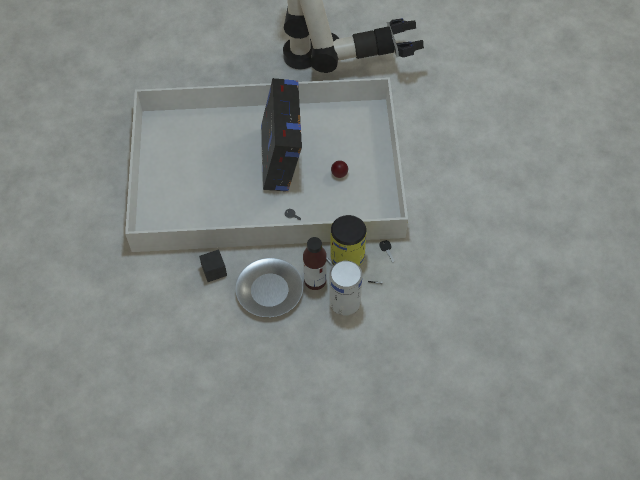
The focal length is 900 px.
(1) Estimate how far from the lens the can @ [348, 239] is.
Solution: 1.85 m
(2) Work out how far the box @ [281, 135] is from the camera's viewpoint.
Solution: 1.91 m
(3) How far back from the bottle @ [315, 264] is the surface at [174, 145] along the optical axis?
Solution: 0.29 m
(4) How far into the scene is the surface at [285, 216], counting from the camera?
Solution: 2.01 m
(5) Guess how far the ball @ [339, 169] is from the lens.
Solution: 2.03 m
